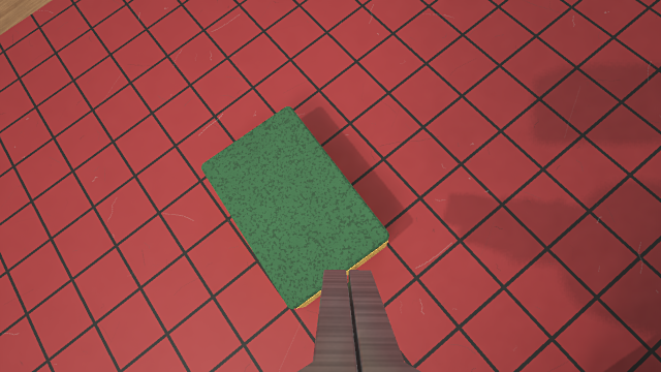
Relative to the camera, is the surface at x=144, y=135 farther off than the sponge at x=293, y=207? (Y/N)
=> Y
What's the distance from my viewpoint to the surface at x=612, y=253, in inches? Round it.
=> Approximately 8 inches.
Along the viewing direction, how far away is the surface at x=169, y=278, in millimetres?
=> Somewhere near 219 millimetres.
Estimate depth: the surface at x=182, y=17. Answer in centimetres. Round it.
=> 28 centimetres.
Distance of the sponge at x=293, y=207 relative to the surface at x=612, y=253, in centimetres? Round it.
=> 17 centimetres or so.
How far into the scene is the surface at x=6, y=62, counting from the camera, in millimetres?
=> It's roughly 282 millimetres from the lens.
